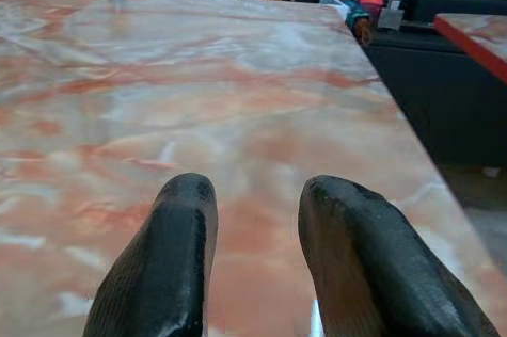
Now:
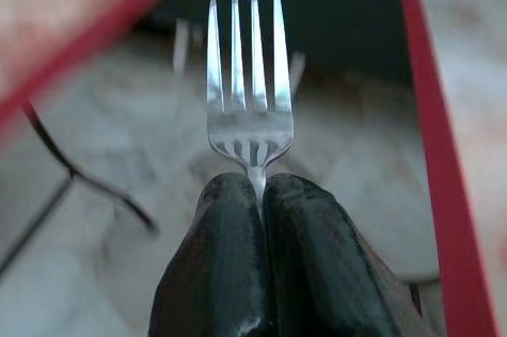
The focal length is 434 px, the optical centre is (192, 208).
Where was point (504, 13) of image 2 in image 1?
out of view
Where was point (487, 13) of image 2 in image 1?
out of view
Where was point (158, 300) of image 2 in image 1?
on the gripper
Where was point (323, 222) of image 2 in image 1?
on the gripper
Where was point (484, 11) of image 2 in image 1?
out of view
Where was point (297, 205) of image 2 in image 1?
on the gripper
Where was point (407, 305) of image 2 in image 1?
on the gripper
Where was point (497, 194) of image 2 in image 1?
out of view
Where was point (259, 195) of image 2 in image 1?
on the gripper
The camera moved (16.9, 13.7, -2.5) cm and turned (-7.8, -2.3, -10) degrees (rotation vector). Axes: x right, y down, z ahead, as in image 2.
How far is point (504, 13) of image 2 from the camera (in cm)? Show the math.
In image 1: out of view, so can't triangulate
Estimated depth ≈ 25.3 cm
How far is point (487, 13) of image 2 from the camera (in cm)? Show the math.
In image 1: out of view, so can't triangulate
Estimated depth ≈ 24.9 cm
